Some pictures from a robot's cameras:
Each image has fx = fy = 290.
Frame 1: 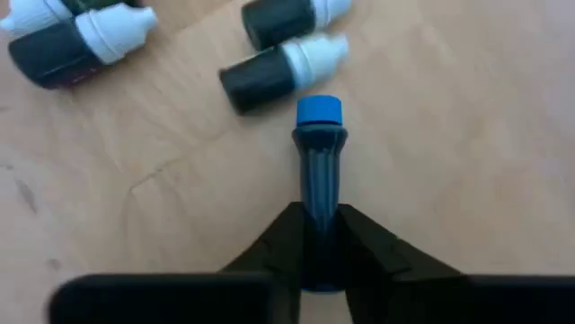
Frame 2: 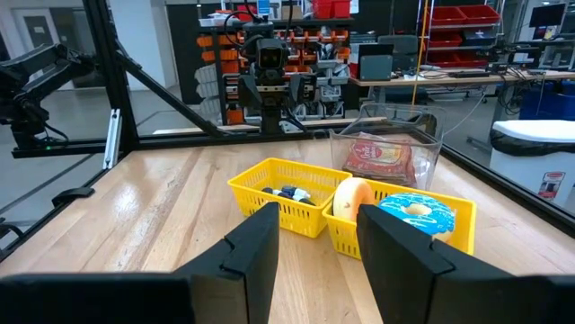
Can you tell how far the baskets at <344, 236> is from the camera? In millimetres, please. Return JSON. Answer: {"result_mm": 341}
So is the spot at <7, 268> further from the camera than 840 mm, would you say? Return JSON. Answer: {"result": false}
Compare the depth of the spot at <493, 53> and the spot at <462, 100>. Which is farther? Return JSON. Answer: {"result": "spot at <462, 100>"}
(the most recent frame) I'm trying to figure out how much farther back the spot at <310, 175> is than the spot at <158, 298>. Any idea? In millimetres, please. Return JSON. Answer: {"result_mm": 427}
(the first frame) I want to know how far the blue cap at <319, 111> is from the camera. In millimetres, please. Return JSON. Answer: {"result_mm": 95}
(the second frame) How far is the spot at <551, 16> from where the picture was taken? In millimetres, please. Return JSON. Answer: {"result_mm": 2714}
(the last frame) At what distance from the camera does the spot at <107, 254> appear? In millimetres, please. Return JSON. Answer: {"result_mm": 369}
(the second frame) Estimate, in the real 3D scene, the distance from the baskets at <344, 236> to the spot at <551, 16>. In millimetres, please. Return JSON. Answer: {"result_mm": 3678}
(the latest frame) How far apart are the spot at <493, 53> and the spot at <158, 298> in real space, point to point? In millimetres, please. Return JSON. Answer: {"result_mm": 3428}
